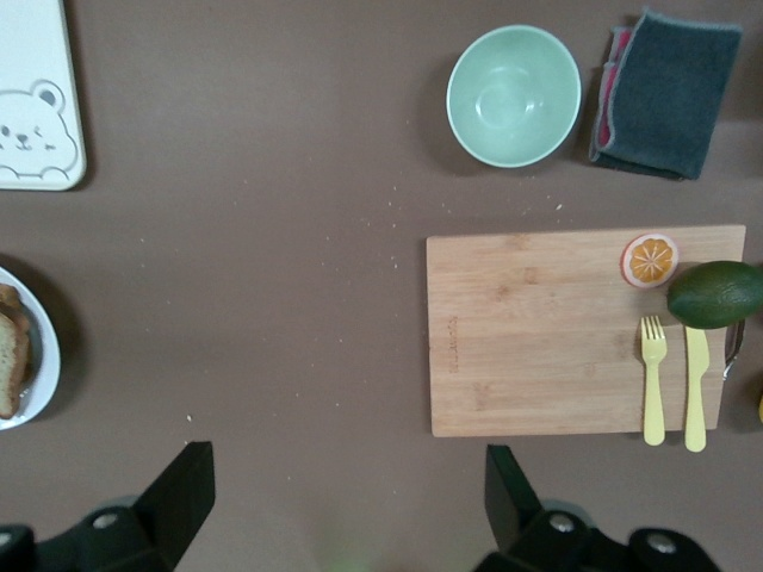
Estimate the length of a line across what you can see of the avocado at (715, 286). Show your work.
Physical span: about 6.4 cm
Edge pixels: (715, 261), (715, 328)
Span in the image = 328 - 261 = 67 px
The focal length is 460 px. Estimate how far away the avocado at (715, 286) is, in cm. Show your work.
Depth = focal length * physical span / span in the image = 460 * 6.4 / 67 = 43.9 cm
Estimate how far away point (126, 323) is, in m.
0.55
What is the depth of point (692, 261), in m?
0.48
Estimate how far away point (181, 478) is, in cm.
12.6
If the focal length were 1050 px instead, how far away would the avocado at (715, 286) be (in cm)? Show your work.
Depth = focal length * physical span / span in the image = 1050 * 6.4 / 67 = 100.3 cm
